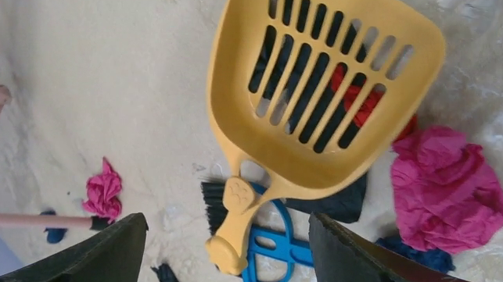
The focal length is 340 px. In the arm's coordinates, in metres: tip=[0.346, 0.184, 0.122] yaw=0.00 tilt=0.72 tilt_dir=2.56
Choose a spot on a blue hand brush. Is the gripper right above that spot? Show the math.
Blue hand brush: pixel (270, 250)
Going straight down, the gripper lands at: (294, 185)
Error right in the picture ≈ -0.034 m
Error up in the picture ≈ -0.086 m
Picture right, in the arm's axes = (cos(yaw), sin(yaw)) = (cos(0.00), sin(0.00)) = (1.000, 0.000)
Picture up, in the arm's axes = (-sin(yaw), cos(yaw)) = (0.000, 1.000)
Move = error right × picture right + error up × picture up = -0.034 × (1.000, 0.000) + (-0.086) × (0.000, 1.000) = (-0.034, -0.086) m
New position = tip + move = (0.346, 0.184) + (-0.034, -0.086) = (0.312, 0.098) m
Length of the move = √((-0.034)² + (-0.086)²) = 0.092 m
Lined up (within 0.02 m)? 0.092 ≥ 0.02, so no
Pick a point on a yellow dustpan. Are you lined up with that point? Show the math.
Yellow dustpan: pixel (316, 89)
Going straight down, the gripper lands at: (294, 185)
Error right in the picture ≈ 0.002 m
Error up in the picture ≈ 0.054 m
Picture right, in the arm's axes = (cos(yaw), sin(yaw)) = (cos(0.00), sin(0.00)) = (1.000, 0.000)
Picture up, in the arm's axes = (-sin(yaw), cos(yaw)) = (0.000, 1.000)
Move = error right × picture right + error up × picture up = 0.002 × (1.000, 0.000) + 0.054 × (0.000, 1.000) = (0.002, 0.054) m
New position = tip + move = (0.346, 0.184) + (0.002, 0.054) = (0.348, 0.238) m
Length of the move = √(0.002² + 0.054²) = 0.054 m
Lined up (within 0.02 m)? 0.054 ≥ 0.02, so no
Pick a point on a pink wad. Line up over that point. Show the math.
Pink wad: pixel (445, 188)
Going straight down, the gripper lands at: (294, 185)
Error right in the picture ≈ 0.073 m
Error up in the picture ≈ 0.016 m
Picture right, in the arm's axes = (cos(yaw), sin(yaw)) = (cos(0.00), sin(0.00)) = (1.000, 0.000)
Picture up, in the arm's axes = (-sin(yaw), cos(yaw)) = (0.000, 1.000)
Move = error right × picture right + error up × picture up = 0.073 × (1.000, 0.000) + 0.016 × (0.000, 1.000) = (0.073, 0.016) m
New position = tip + move = (0.346, 0.184) + (0.073, 0.016) = (0.419, 0.200) m
Length of the move = √(0.073² + 0.016²) = 0.075 m
Lined up before the move (within 0.02 m)? 0.075 ≥ 0.02, so no
